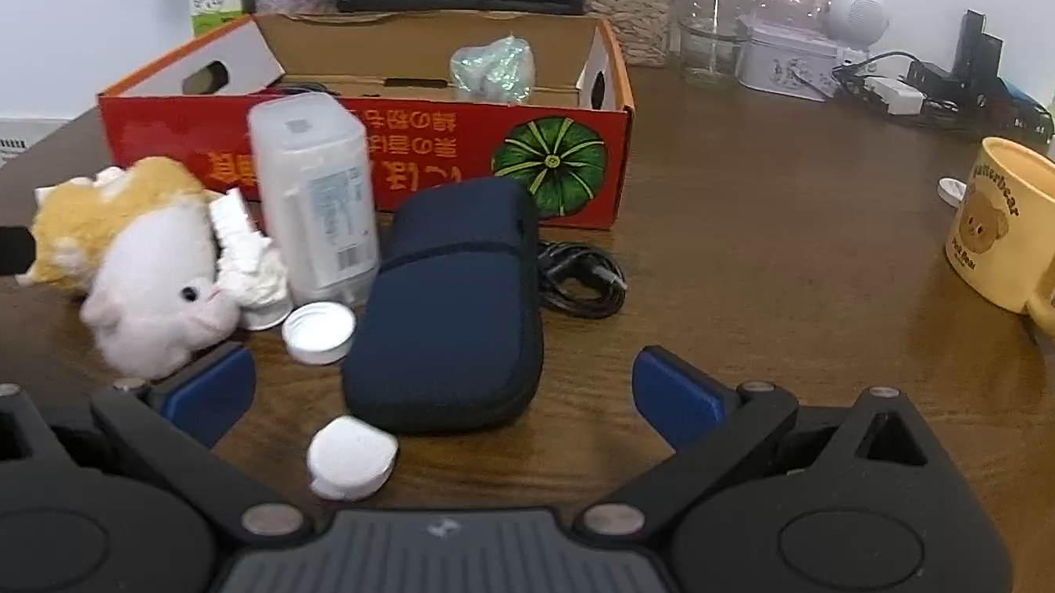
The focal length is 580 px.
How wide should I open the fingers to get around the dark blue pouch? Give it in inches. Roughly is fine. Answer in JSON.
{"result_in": 3}
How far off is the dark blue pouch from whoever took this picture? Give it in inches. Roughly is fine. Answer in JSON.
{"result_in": 8}
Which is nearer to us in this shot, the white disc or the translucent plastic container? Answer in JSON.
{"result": "white disc"}
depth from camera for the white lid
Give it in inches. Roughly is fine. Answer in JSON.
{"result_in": 9}
